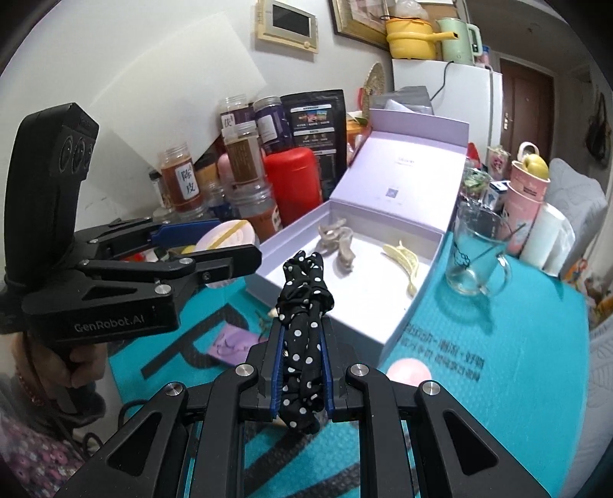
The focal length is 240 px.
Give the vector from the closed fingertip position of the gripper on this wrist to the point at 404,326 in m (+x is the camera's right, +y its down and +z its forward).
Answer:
(0.120, 0.041, 0.125)

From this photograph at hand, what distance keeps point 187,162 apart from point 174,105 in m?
0.131

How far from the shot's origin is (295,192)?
0.412 m

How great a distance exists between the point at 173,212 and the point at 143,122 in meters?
0.185

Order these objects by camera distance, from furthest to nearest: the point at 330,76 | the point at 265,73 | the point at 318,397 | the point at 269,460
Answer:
the point at 330,76
the point at 265,73
the point at 269,460
the point at 318,397

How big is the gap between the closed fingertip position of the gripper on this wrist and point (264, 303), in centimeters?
20.9

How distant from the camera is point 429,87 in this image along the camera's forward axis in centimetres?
69.3

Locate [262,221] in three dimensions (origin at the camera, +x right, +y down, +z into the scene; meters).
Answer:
(-0.067, -0.069, 0.395)

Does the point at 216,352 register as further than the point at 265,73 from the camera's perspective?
No

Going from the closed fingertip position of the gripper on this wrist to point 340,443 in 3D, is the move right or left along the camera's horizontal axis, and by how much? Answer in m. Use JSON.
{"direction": "right", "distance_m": 0.036}

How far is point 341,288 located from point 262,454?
0.240m

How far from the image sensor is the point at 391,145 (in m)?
0.428

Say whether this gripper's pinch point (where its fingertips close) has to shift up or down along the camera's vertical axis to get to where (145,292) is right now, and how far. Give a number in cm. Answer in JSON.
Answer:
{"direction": "up", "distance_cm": 2.4}

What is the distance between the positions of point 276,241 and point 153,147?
0.286 metres

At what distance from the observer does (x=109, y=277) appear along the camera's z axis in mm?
88

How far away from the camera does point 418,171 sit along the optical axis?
0.372 meters

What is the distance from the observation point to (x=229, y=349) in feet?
0.848

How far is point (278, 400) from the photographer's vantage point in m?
0.070

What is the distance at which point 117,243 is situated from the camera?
5.01 inches

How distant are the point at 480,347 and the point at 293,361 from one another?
0.269 meters

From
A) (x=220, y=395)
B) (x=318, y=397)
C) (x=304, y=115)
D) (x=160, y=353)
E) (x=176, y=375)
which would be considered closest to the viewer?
(x=220, y=395)

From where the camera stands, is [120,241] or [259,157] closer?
[120,241]

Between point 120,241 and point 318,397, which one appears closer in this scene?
point 318,397

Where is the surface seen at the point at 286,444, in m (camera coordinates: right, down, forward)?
(-0.015, 0.178, 0.179)

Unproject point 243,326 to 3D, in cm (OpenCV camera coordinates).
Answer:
(-7.8, 8.7, 30.3)

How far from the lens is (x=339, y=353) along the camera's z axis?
88 millimetres

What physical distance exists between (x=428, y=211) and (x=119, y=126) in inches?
21.32
